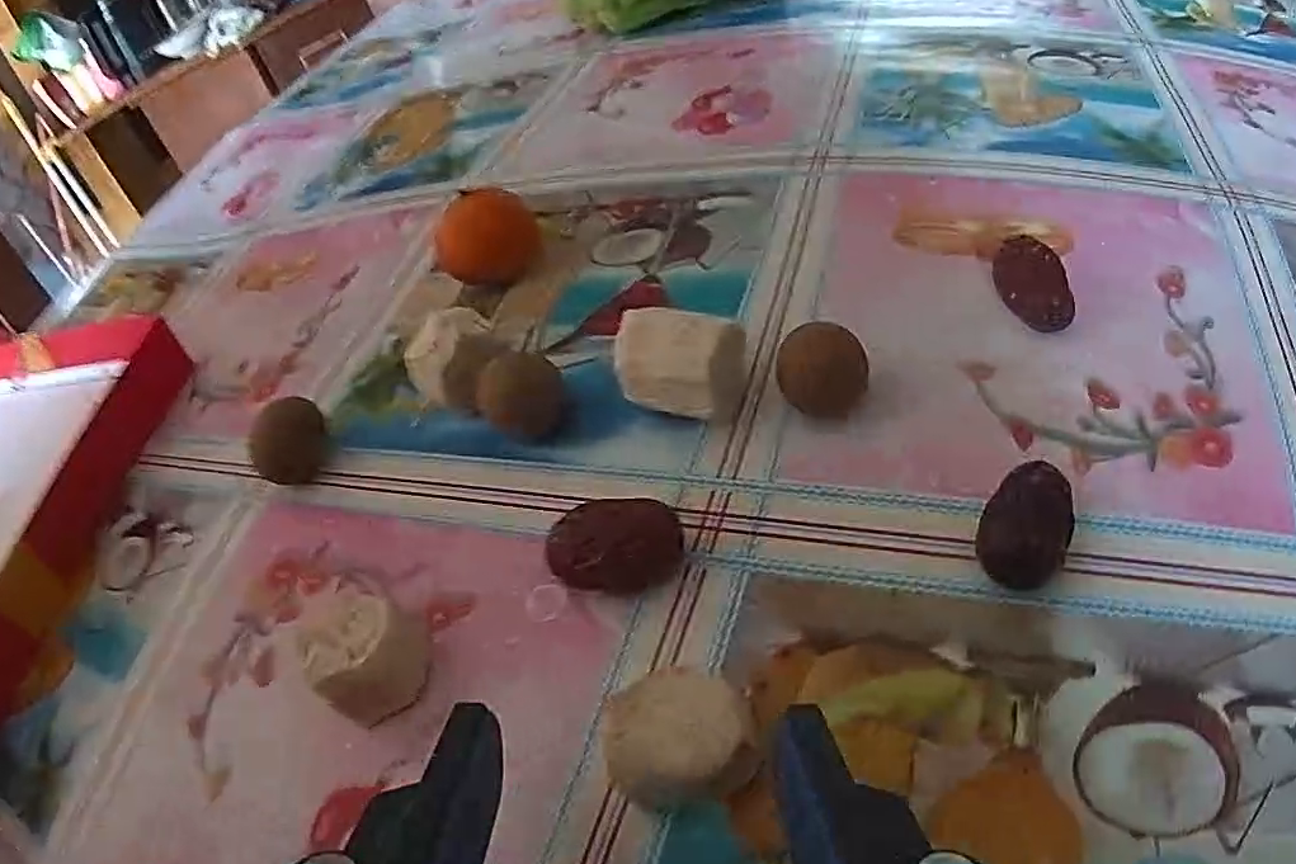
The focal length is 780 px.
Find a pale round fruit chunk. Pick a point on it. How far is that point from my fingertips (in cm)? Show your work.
Where the fingertips would meet: pixel (643, 735), depth ≈ 12.9 cm
Pale round fruit chunk: pixel (678, 736), depth ≈ 12.7 cm
Forward = object depth - fingertip depth = 12.7 - 12.9 = -0.2 cm
Right of the fingertips ≈ 0.6 cm
Down from the fingertips ≈ -0.1 cm
Total distance = √(forward² + right² + down²) = √((-0.2)² + 0.6² + (-0.1)²) = 0.6 cm
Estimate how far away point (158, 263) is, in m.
0.376
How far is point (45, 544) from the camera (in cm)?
21.6
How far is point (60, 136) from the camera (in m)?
1.434
